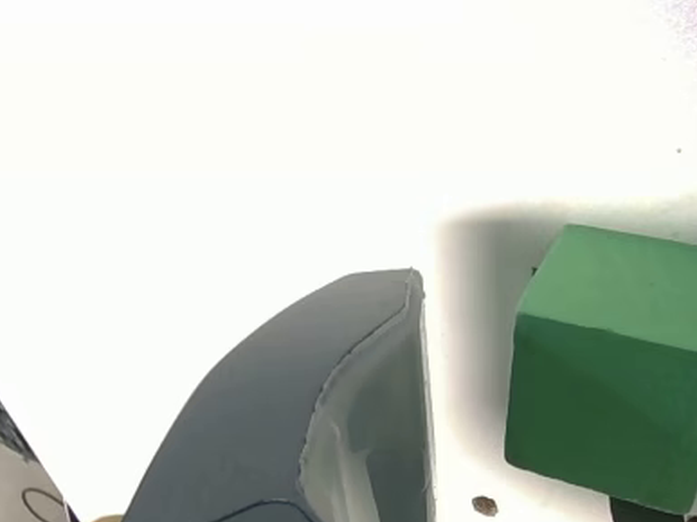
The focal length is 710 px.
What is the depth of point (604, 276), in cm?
14.0
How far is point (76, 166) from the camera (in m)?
0.216
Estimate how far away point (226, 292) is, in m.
0.219
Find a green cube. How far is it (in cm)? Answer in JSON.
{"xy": [629, 321], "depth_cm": 12.7}
